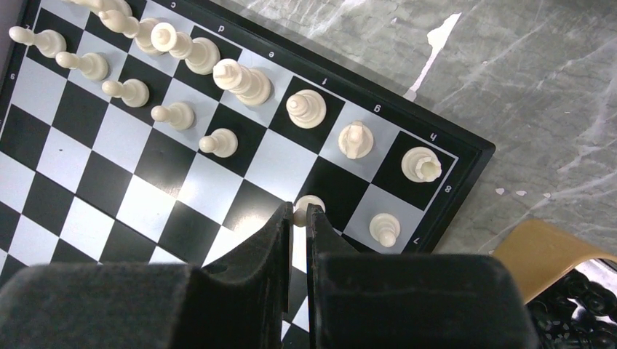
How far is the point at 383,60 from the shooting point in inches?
6.91

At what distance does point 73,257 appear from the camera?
0.204 metres

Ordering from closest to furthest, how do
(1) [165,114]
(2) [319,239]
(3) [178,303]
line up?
(3) [178,303] → (2) [319,239] → (1) [165,114]

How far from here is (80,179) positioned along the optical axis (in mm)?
196

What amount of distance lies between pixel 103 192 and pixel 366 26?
0.186 m

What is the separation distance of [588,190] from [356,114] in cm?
13.1

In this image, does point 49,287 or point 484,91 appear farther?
point 484,91

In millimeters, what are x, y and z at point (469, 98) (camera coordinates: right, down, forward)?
(85, -40, 171)

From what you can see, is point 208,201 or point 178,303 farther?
point 208,201

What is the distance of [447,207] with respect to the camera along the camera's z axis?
164 millimetres

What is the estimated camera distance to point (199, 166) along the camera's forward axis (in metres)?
0.182

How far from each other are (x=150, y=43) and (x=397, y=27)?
13.4 centimetres

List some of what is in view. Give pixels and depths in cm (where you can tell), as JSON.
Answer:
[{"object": "cream pawn", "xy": [300, 217]}, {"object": "cream back rank", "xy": [305, 110], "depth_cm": 15.2}, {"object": "tan tray", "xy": [542, 247], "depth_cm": 14.5}, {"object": "board", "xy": [73, 182], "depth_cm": 19.7}]

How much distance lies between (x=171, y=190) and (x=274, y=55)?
0.323ft

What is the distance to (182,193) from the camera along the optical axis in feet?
0.609

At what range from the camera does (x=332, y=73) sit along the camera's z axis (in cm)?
16.5

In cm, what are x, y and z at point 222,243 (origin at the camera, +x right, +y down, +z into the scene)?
(-5.4, 4.1, 18.5)

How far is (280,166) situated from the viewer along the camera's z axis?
17.4 centimetres
